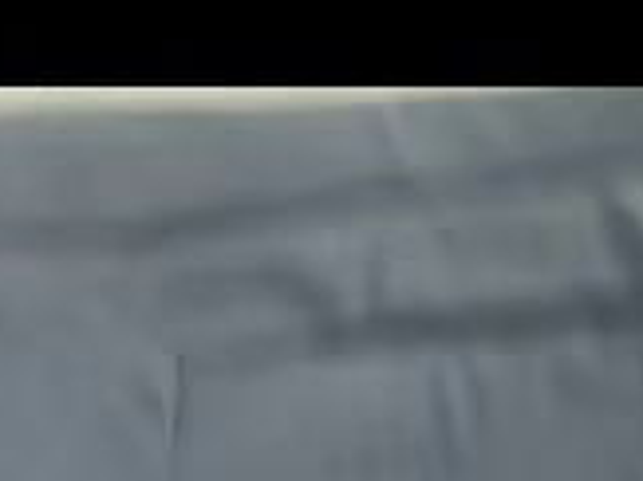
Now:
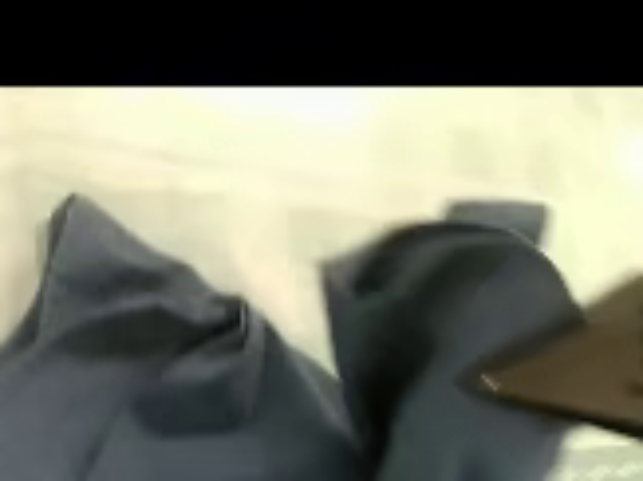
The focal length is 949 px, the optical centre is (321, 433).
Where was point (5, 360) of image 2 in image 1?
out of view
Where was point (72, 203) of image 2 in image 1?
out of view
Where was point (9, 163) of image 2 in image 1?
out of view
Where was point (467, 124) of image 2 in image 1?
out of view
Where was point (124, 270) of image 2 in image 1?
out of view
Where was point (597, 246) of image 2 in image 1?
out of view
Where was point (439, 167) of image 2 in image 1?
out of view
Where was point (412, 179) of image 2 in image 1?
out of view
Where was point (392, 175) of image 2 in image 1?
out of view
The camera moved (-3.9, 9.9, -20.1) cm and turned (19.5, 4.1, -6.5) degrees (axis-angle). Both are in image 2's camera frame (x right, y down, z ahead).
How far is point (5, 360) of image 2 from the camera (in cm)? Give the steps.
In image 1: out of view, so can't triangulate
Depth by eye ≈ 41.6 cm
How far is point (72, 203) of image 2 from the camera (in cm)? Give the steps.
In image 1: out of view, so can't triangulate
Depth by eye ≈ 45.6 cm
